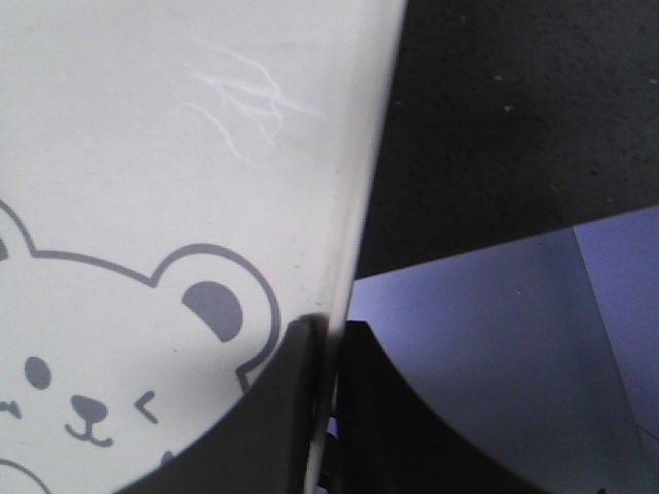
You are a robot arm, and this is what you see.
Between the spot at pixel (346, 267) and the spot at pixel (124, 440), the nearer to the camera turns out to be the spot at pixel (346, 267).
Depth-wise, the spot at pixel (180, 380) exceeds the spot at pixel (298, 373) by 82 mm.
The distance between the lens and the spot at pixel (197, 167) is 162 mm.
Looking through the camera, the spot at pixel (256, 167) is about 157 mm away.
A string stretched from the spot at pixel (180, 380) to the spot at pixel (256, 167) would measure 77 mm.
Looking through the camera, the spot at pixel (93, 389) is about 183 mm away.
